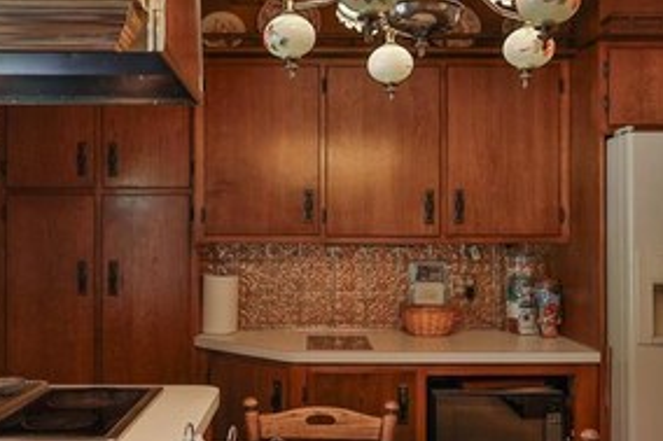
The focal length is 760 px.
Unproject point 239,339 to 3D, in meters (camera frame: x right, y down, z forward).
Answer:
(-0.42, 0.54, 3.41)

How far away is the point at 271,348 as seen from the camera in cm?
316

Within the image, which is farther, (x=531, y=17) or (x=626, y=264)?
(x=626, y=264)

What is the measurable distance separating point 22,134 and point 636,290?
108 inches

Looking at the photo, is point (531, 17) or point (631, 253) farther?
point (631, 253)

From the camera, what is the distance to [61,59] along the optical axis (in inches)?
78.9

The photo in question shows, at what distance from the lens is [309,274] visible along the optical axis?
375 centimetres

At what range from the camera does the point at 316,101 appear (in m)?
3.47

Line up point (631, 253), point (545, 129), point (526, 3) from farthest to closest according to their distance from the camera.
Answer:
point (545, 129)
point (631, 253)
point (526, 3)

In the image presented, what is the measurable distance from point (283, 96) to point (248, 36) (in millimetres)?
308

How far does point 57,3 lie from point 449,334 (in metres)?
2.40

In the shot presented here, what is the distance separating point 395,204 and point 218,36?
3.56 feet

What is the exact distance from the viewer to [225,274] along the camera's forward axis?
3665 millimetres

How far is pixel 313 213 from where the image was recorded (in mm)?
3471

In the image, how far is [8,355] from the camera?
3.49m

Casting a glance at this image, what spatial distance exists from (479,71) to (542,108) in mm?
332

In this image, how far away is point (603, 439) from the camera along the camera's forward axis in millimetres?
3048

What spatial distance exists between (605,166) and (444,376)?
1.08 metres

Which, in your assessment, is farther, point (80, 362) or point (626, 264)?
point (80, 362)

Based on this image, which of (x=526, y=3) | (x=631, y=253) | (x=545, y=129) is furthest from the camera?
(x=545, y=129)

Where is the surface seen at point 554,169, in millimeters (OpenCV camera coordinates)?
(1006, -231, 3455)

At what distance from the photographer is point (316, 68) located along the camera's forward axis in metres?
3.47

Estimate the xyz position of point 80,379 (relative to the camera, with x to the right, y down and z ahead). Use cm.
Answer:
(-116, 74, 349)
